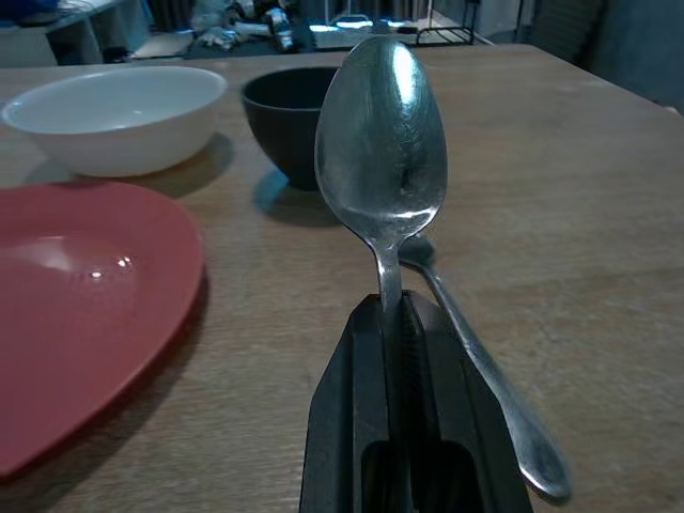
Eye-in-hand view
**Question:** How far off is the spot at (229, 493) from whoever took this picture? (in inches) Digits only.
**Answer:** 5

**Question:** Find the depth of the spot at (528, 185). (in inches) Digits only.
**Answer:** 12

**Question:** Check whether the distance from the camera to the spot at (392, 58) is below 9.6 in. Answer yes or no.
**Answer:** yes

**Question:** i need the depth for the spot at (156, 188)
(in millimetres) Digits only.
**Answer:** 315

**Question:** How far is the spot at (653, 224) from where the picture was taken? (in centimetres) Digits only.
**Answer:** 26

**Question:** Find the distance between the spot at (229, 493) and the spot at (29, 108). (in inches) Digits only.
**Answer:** 13

